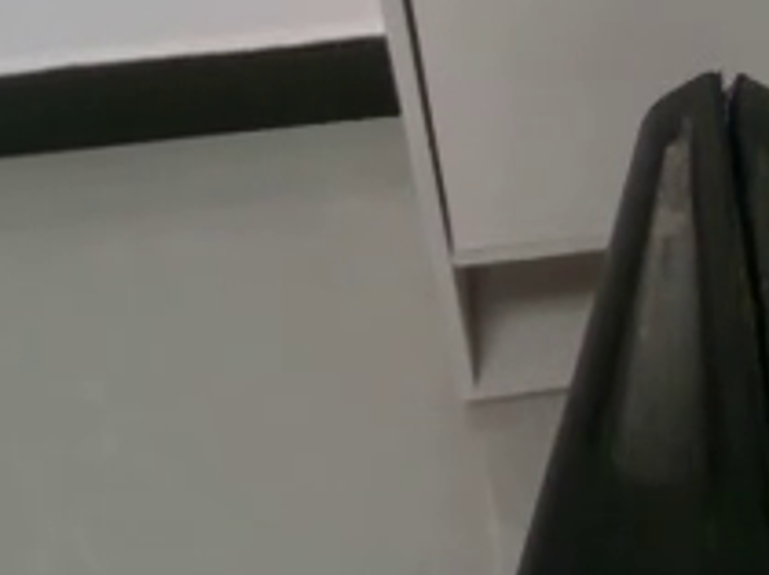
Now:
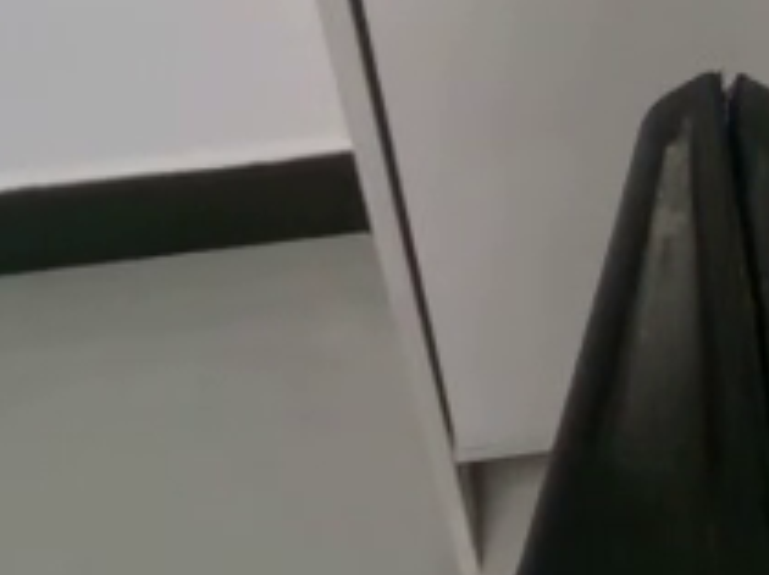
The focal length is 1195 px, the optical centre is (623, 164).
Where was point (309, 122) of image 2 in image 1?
[343, 9]
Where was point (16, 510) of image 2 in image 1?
[65, 346]
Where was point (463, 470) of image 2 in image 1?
[465, 275]
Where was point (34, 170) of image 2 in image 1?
[80, 50]
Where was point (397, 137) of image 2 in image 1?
out of view
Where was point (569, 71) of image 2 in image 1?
out of view
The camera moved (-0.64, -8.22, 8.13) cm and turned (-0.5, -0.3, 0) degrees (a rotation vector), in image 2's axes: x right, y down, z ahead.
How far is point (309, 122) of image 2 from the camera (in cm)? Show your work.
Match in image 1: (343, 9)
Lens distortion: small
With the camera's turn undone = (343, 9) rotated by (0.5, 0.3, 0) degrees = (349, -1)
Shift in y = -1 − 122 = -123 px
Pixels from centre = -1 − 164 = -165 px
Depth = (focal length × move down − pixels from centre × move ahead) ÷ shift = (1195 × (-8.22) − (-165) × 8.13) ÷ (-123) = (-9822.9 − (-1341.45)) ÷ (-123) = -8481.45 ÷ (-123) = 69.0 cm
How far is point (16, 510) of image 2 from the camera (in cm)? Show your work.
Match in image 1: (65, 346)
Lens distortion: small
With the camera's turn undone = (65, 346) rotated by (0.5, 0.3, 0) degrees = (73, 335)
Shift in y = 335 − 510 = -175 px
Pixels from centre = 335 − 164 = 171 px
Depth = (focal length × move down − pixels from centre × move ahead) ÷ shift = (1195 × (-8.22) − 171 × 8.13) ÷ (-175) = (-9822.9 − 1390.23) ÷ (-175) = -11213.13 ÷ (-175) = 64.1 cm
